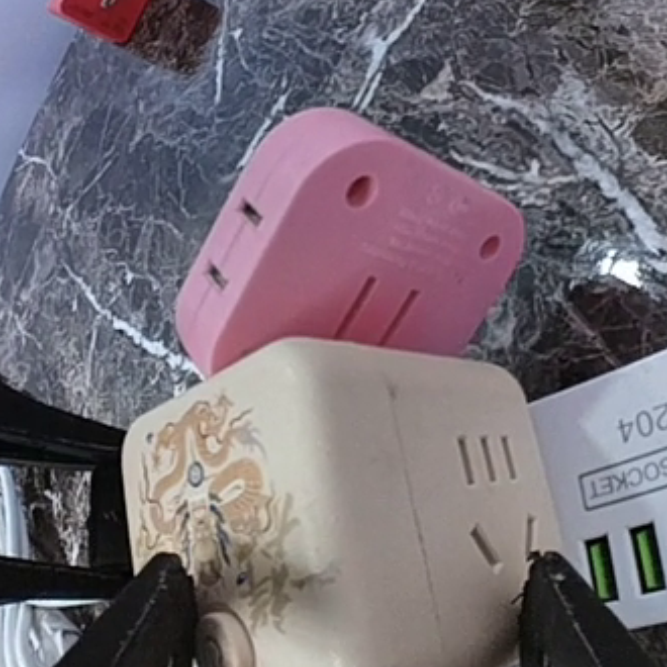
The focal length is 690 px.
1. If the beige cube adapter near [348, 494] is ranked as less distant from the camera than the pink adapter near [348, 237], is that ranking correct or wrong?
Correct.
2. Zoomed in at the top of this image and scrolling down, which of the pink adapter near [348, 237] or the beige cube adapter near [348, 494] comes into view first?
The pink adapter.
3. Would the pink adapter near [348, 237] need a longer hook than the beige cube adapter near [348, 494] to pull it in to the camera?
Yes.
